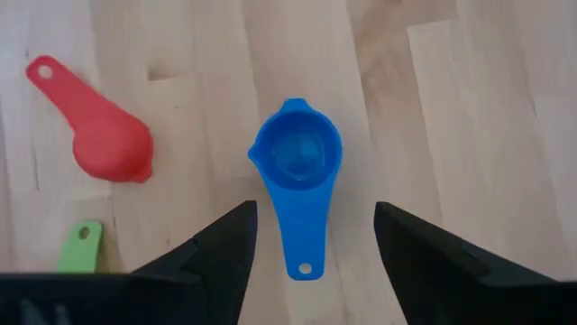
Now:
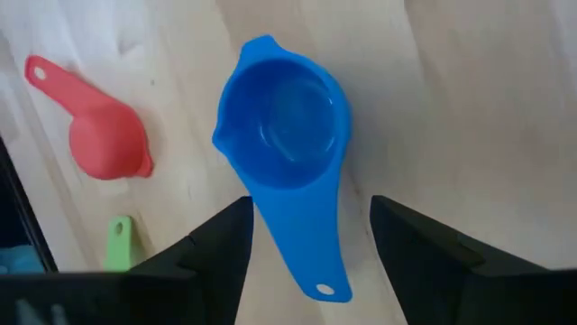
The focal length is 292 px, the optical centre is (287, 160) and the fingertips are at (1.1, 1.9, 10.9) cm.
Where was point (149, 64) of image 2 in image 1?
[177, 93]
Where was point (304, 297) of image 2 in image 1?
[282, 277]
